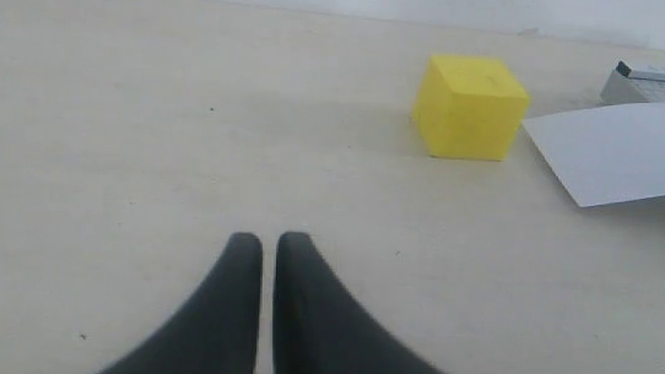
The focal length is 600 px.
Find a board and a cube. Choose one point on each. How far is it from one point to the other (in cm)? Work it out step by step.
Board: pixel (642, 82), depth ≈ 56.0 cm
Cube: pixel (470, 107), depth ≈ 45.2 cm
Difference in the image plane ≈ 19.3 cm
Depth difference = 56.0 − 45.2 = 10.8 cm
Total distance = √(difference in the image plane² + depth difference²) = √(19.3² + 10.8²) = 22.1 cm
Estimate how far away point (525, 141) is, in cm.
51.8
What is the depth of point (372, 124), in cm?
50.9
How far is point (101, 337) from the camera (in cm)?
30.2
